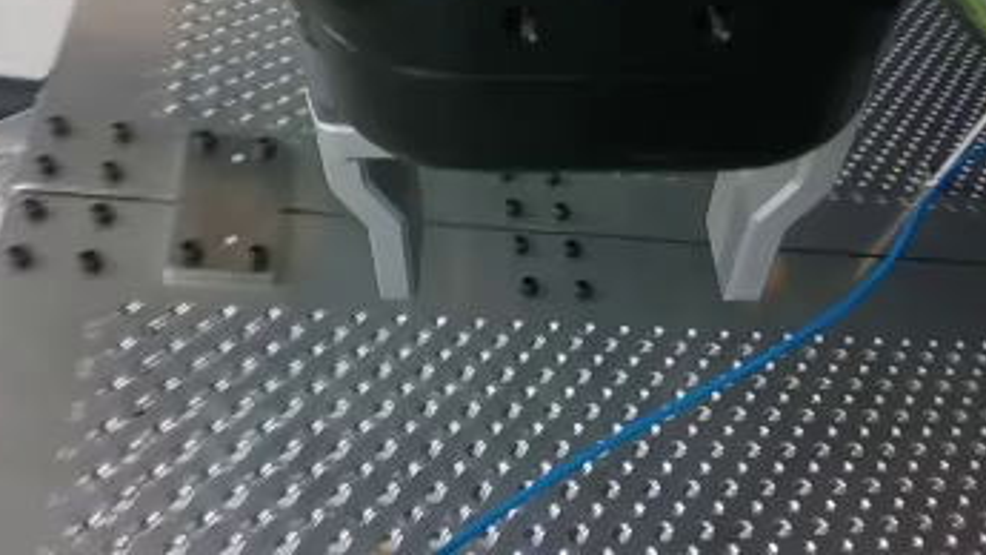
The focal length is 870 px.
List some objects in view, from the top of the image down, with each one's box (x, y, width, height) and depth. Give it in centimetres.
1. black bolt: [20, 197, 29, 26], 40.7 cm
2. black bolt: [89, 203, 28, 26], 41.6 cm
3. black bolt: [180, 240, 23, 26], 40.9 cm
4. black bolt: [6, 243, 28, 29], 38.6 cm
5. black bolt: [77, 249, 29, 26], 39.6 cm

